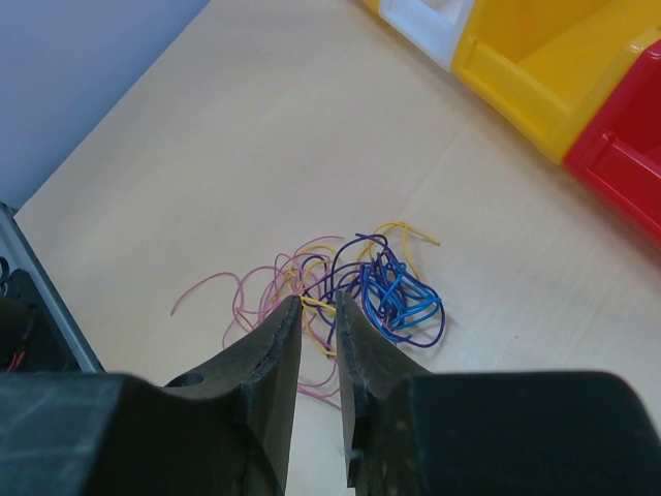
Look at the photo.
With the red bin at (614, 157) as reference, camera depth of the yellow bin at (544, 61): farther.
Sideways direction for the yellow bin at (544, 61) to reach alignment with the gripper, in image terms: left.
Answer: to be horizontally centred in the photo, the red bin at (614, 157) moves left.
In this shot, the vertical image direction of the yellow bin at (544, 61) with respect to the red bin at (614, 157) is up.
